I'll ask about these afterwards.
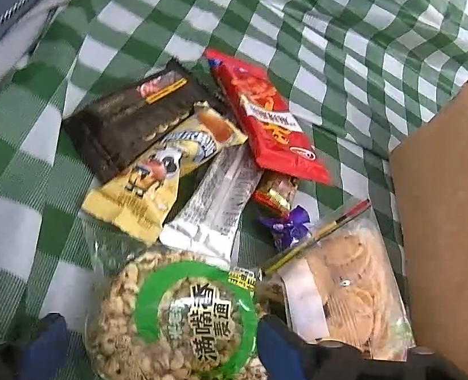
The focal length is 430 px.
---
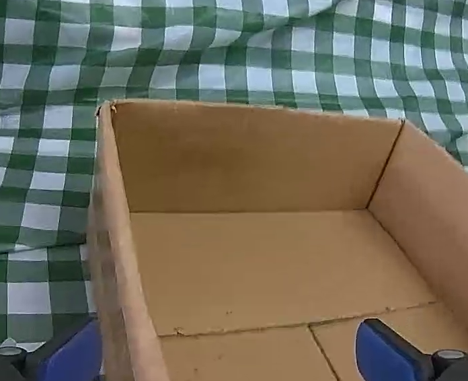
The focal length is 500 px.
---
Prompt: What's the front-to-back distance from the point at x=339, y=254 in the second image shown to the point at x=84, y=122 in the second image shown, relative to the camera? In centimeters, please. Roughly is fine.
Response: 13 cm more distance.

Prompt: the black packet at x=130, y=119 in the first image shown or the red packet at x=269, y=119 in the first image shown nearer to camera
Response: The black packet is nearer.

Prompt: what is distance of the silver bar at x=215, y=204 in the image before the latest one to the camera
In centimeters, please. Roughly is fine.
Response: That's 24 cm.

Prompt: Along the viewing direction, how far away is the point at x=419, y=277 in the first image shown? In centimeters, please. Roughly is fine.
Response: 33 cm or so.

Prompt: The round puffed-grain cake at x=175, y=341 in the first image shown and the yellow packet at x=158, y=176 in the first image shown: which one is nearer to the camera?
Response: The nearer one is the round puffed-grain cake.

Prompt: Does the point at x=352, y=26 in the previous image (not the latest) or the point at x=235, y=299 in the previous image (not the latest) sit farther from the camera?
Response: That would be the point at x=352, y=26 in the previous image (not the latest).

